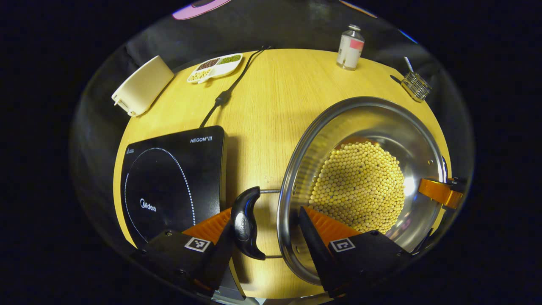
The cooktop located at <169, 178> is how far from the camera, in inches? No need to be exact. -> The cooktop located at <169, 178> sits about 6 in away.
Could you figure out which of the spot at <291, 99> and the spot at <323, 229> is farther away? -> I'd go with the spot at <291, 99>.
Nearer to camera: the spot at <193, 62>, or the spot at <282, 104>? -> The spot at <282, 104> is in front.
